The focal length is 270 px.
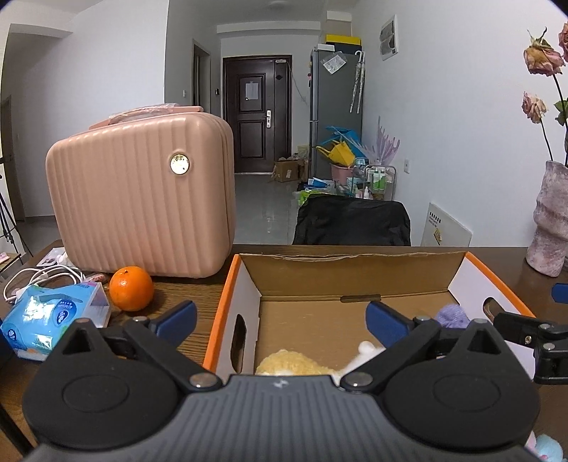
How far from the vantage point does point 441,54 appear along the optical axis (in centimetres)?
96.2

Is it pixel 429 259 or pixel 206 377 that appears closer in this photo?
pixel 206 377

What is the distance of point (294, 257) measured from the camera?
314 mm

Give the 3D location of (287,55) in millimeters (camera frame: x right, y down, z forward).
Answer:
(83, -3010, 3651)

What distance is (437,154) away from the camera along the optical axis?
1202mm

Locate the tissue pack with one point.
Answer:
(53,316)

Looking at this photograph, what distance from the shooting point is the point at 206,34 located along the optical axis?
2846 millimetres

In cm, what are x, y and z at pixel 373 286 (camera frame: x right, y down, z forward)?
(12.1, 6.4, 33.4)

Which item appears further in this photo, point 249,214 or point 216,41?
point 216,41

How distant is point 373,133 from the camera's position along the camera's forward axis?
2.22m

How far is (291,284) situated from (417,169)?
4.851 feet

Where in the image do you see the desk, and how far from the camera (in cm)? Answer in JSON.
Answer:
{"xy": [185, 288], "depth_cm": 35.9}

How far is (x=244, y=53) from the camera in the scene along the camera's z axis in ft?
11.80

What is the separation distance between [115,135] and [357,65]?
9.217ft

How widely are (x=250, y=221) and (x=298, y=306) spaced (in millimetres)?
2432

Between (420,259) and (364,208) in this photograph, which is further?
(364,208)

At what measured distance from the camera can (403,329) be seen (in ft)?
0.32

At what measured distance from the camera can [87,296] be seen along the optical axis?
24.0 centimetres

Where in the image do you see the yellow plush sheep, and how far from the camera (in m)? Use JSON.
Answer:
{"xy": [291, 362], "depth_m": 0.188}

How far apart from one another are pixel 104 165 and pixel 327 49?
2793 millimetres
